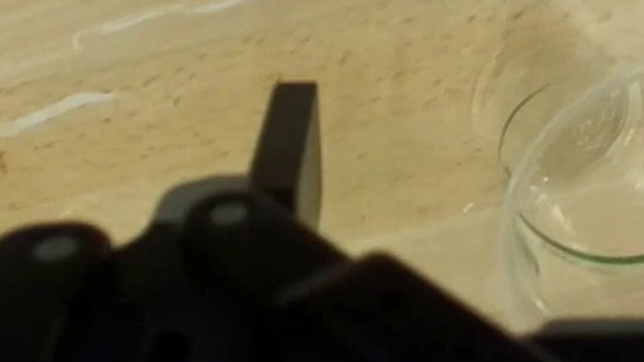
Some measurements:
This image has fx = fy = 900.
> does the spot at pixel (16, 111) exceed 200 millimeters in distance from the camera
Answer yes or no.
yes
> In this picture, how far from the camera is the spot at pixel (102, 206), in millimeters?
313 millimeters
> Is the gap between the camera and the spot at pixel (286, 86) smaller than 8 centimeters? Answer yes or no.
no
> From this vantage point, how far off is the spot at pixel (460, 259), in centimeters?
32.0 centimeters
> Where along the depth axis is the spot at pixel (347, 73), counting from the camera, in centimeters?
29.8 centimeters
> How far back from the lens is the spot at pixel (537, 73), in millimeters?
297 millimeters
